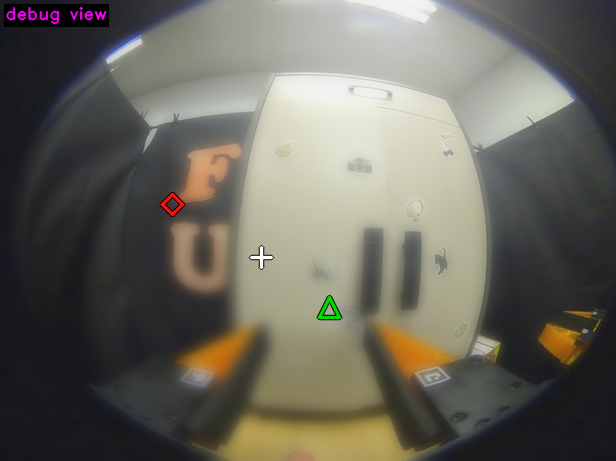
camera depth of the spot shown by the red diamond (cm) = 79.2
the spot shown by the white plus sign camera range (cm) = 33.1
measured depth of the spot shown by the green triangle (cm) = 31.5
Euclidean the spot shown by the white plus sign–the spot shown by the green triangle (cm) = 14.5
